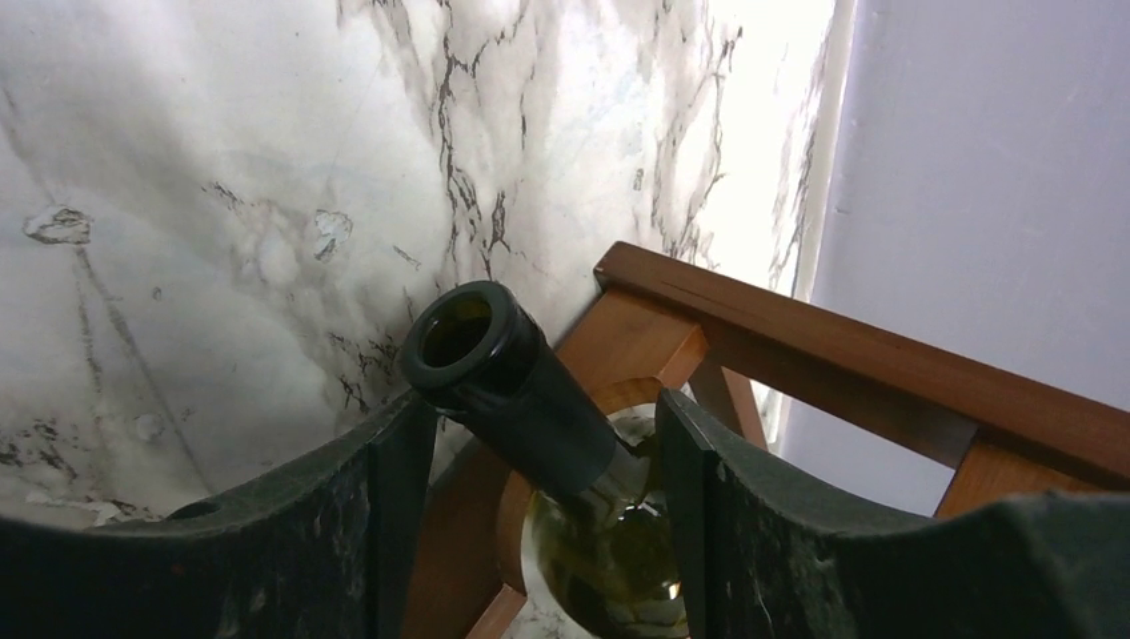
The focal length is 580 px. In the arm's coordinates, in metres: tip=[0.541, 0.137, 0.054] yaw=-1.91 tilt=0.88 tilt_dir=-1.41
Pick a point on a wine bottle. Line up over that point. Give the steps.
Wine bottle: at (484, 369)
Where the gripper would land: (547, 396)
Gap right in the picture ≈ -0.025 m
Gap up in the picture ≈ 0.024 m
Picture right, in the arm's axes = (cos(yaw), sin(yaw)) = (cos(-1.91), sin(-1.91)) = (-0.333, -0.943)
Picture up, in the arm's axes = (-sin(yaw), cos(yaw)) = (0.943, -0.333)
Move = gap right × picture right + gap up × picture up = -0.025 × (-0.333, -0.943) + 0.024 × (0.943, -0.333) = (0.031, 0.016) m
Goal = tip + move = (0.541, 0.137) + (0.031, 0.016) = (0.572, 0.153) m
Distance to move = √(0.031² + 0.016²) = 0.035 m
Lined up before moving (within 0.02 m)? 0.035 ≥ 0.02, so no
